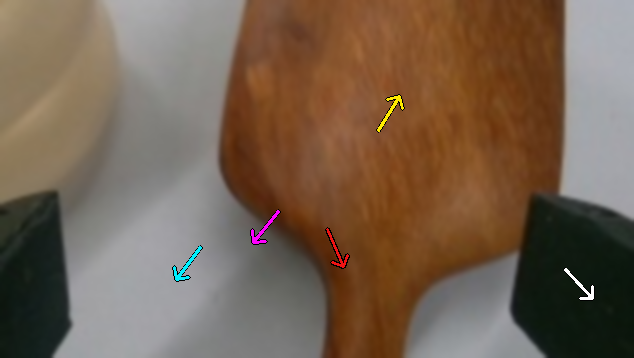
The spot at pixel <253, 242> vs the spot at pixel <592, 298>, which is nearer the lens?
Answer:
In this photo, of the spot at pixel <253, 242> and the spot at pixel <592, 298>, the one closer to the camera is the spot at pixel <592, 298>.
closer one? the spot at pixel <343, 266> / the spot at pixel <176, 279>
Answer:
In this photo, of the spot at pixel <343, 266> and the spot at pixel <176, 279>, the one closer to the camera is the spot at pixel <343, 266>.
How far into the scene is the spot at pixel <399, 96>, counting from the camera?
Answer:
Seen from the camera, the spot at pixel <399, 96> lies at a depth of 5.6 inches.
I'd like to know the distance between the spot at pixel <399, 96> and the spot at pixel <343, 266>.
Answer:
The spot at pixel <343, 266> lies at a distance from the spot at pixel <399, 96> of about 1.7 inches.
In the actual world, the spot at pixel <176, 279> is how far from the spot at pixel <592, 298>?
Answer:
The straight-line distance between the spot at pixel <176, 279> and the spot at pixel <592, 298> is 4.1 inches.
